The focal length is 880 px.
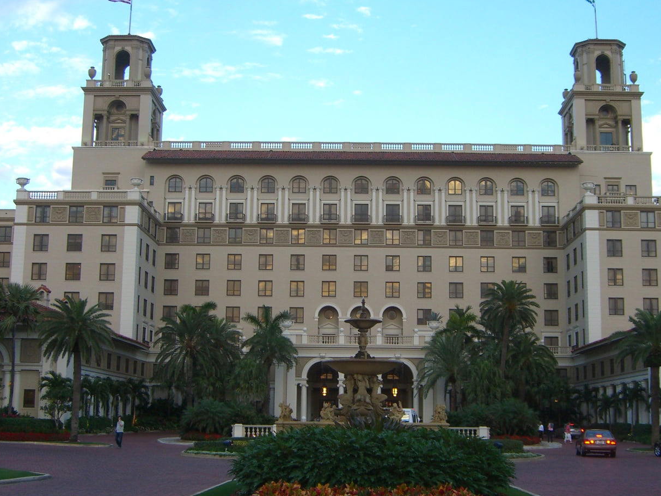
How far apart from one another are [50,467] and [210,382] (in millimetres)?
31115

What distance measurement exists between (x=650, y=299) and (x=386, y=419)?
193ft

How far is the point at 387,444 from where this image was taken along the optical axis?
1826cm

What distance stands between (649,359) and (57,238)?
51889 millimetres

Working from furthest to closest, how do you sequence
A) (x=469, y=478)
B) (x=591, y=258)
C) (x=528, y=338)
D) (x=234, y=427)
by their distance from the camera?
(x=591, y=258) > (x=528, y=338) > (x=234, y=427) > (x=469, y=478)

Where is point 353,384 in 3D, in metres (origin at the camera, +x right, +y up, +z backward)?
(0.75, -4.52, -29.07)

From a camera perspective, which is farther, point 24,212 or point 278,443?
point 24,212

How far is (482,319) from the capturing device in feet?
212

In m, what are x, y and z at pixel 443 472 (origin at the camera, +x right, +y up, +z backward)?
(2.31, -4.59, -17.79)

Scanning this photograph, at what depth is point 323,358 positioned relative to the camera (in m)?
71.4

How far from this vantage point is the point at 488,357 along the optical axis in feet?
202

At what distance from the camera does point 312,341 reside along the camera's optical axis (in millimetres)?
72427

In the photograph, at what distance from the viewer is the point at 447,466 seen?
58.4ft

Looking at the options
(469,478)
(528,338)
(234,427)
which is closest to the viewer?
(469,478)

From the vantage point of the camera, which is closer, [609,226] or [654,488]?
[654,488]

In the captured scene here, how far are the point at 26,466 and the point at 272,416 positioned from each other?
2731 cm

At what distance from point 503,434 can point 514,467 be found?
108ft

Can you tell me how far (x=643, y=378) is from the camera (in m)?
64.1

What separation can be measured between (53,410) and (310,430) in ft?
136

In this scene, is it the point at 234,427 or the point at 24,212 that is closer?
the point at 234,427

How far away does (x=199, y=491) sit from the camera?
2311 cm

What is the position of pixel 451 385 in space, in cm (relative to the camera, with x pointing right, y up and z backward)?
(897, -1025, -6485)

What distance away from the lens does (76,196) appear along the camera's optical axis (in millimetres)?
79807
